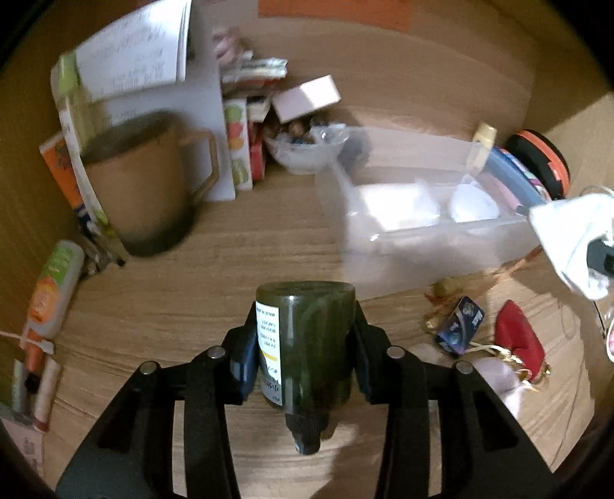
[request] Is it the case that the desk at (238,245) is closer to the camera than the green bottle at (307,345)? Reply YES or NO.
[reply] NO
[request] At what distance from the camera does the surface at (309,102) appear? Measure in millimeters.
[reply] Depth: 227 mm.
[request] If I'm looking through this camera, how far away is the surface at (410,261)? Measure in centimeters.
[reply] 14.4 cm from the camera.
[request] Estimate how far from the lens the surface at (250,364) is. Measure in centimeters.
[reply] The camera is 7.7 cm from the surface at (250,364).
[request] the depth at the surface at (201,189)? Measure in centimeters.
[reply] Maybe 20.9 cm.
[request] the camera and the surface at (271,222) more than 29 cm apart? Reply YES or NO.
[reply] NO
